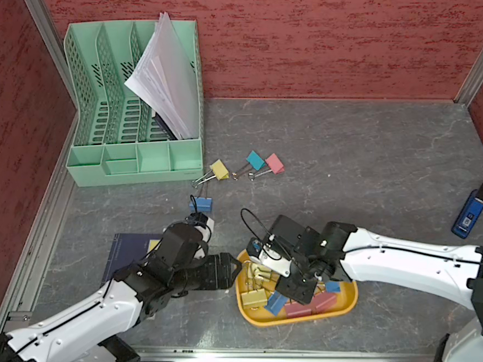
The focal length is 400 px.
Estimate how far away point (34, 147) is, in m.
1.024
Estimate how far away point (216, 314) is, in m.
0.838
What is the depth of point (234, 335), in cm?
81.2
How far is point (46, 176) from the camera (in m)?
1.096
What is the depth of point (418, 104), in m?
1.226
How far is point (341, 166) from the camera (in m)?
1.083
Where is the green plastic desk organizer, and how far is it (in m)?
(118, 138), 1.131 m
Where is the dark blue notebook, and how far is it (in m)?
(127, 248), 0.929 m
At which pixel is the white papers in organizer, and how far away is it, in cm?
(165, 75), 95.8 cm
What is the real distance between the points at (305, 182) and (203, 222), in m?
0.347
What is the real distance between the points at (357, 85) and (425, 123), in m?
0.231
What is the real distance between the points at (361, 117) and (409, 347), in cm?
62.4
